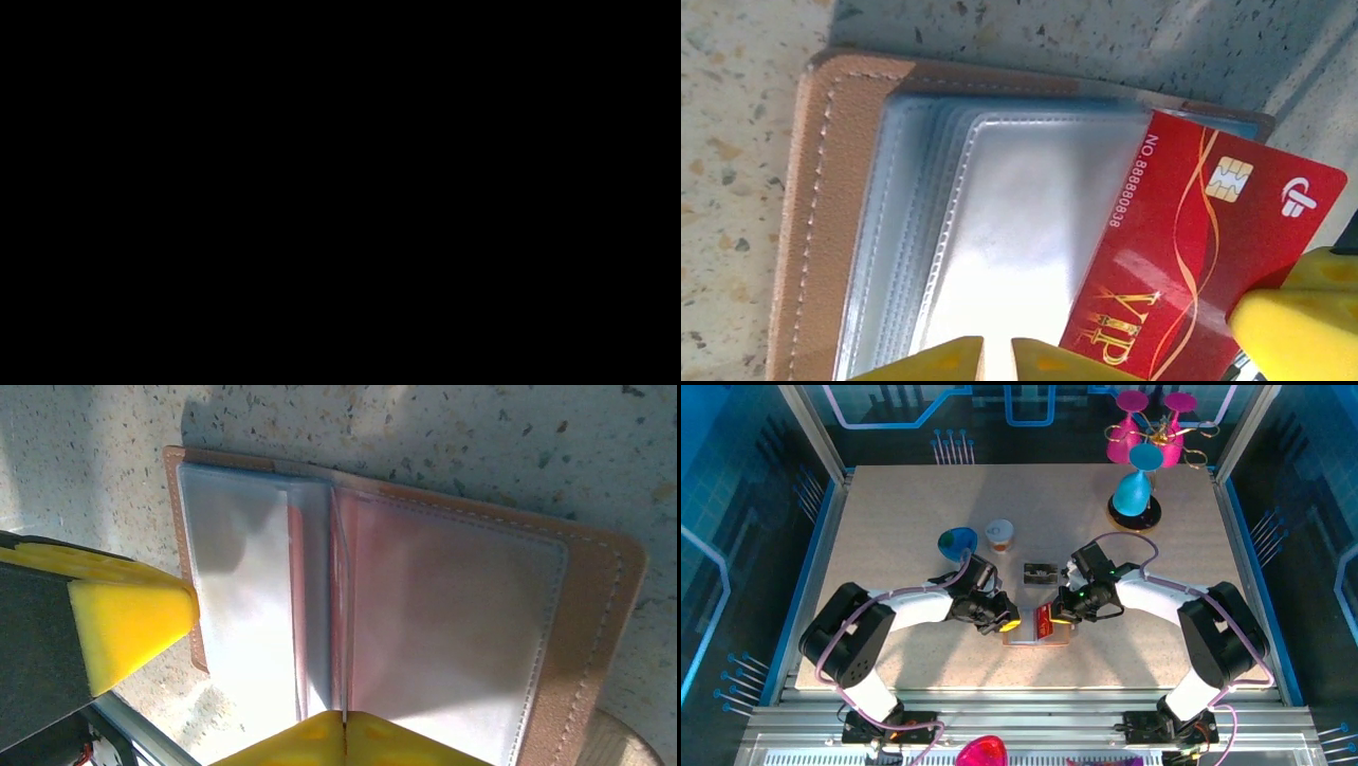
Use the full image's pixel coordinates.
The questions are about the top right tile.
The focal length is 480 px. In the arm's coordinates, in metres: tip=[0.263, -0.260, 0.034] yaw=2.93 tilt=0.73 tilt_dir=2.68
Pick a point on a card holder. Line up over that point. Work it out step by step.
Card holder: pixel (833, 249)
Spot straight below the gripper: (966, 330)
Error right in the image ~ -0.018 m
Error up in the image ~ 0.028 m
Image right, in the arm's axes = (cos(yaw), sin(yaw)) = (cos(2.93), sin(2.93)) = (-0.978, 0.210)
Image up, in the arm's axes = (-sin(yaw), cos(yaw)) = (-0.210, -0.978)
Move = error right * image right + error up * image up = -0.018 * (-0.978, 0.210) + 0.028 * (-0.210, -0.978) = (0.012, -0.031) m
Target = tip + move = (0.263, -0.260) + (0.012, -0.031) = (0.275, -0.291) m
Length of the move = sqrt(0.012**2 + (-0.031)**2) = 0.033 m
Lined up before moving (within 0.02 m)? 0.033 >= 0.02, so no
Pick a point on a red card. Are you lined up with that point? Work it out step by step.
Red card: pixel (1187, 249)
Spot straight below the gripper: (966, 330)
Error right in the image ~ 0.060 m
Error up in the image ~ -0.003 m
Image right, in the arm's axes = (cos(yaw), sin(yaw)) = (cos(2.93), sin(2.93)) = (-0.978, 0.210)
Image up, in the arm's axes = (-sin(yaw), cos(yaw)) = (-0.210, -0.978)
Move = error right * image right + error up * image up = 0.060 * (-0.978, 0.210) + (-0.003) * (-0.210, -0.978) = (-0.058, 0.016) m
Target = tip + move = (0.263, -0.260) + (-0.058, 0.016) = (0.205, -0.244) m
Length of the move = sqrt((-0.058)**2 + 0.016**2) = 0.060 m
Lined up (within 0.02 m)? 0.060 >= 0.02, so no
